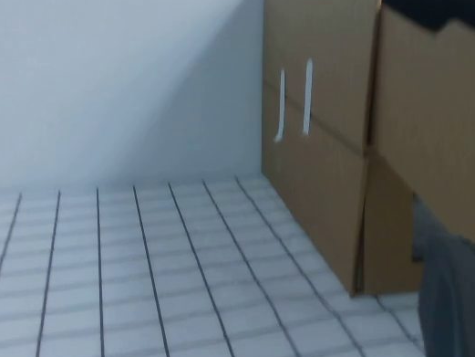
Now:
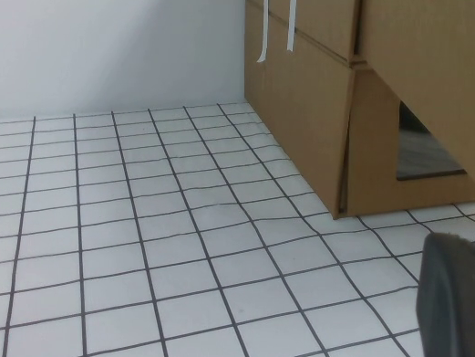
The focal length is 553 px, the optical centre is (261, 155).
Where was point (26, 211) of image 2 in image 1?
[50, 289]
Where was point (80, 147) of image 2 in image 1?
[103, 222]
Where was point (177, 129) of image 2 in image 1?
[196, 203]
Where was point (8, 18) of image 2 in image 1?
[40, 100]
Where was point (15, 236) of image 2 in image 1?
[38, 315]
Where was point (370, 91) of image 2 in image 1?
[383, 175]
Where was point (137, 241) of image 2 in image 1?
[156, 320]
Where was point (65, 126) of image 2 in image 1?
[88, 200]
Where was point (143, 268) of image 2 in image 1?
[163, 349]
